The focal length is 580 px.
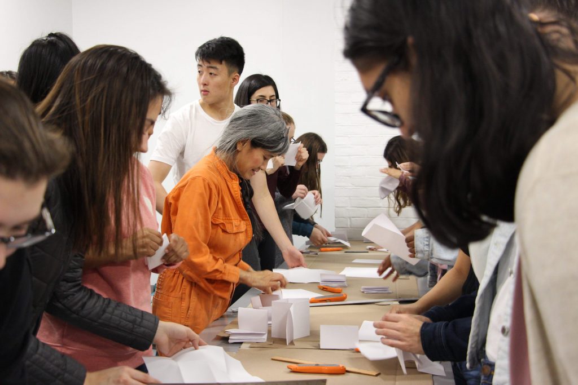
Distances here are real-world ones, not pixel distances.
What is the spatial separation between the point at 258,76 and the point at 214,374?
231 centimetres

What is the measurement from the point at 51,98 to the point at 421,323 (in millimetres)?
990

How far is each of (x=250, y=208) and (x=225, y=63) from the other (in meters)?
0.72

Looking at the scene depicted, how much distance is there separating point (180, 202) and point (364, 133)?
298cm

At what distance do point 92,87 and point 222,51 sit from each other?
5.73 feet

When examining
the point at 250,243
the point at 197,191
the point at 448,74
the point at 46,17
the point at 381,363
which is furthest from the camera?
the point at 46,17

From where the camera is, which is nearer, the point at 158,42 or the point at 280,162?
the point at 280,162

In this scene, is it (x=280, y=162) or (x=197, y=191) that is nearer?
(x=197, y=191)

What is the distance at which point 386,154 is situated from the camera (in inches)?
137

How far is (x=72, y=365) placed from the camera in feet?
3.43

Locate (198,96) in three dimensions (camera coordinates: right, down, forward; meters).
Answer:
(-0.79, -0.84, 5.06)

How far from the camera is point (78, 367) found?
41.5 inches

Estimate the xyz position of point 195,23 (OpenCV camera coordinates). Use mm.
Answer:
(-826, -1483, 5094)

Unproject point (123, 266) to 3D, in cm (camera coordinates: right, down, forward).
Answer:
(-39, 17, 136)

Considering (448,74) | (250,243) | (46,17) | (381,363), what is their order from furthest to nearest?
(46,17), (250,243), (381,363), (448,74)

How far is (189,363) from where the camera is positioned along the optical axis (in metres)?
1.28

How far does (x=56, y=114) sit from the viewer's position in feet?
3.70

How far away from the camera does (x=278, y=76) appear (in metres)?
5.00

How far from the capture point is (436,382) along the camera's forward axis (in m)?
1.33

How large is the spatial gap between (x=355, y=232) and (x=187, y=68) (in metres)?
2.05

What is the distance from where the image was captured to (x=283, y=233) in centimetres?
267

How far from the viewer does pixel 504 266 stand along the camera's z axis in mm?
1119

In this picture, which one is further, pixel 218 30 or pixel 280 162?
pixel 218 30
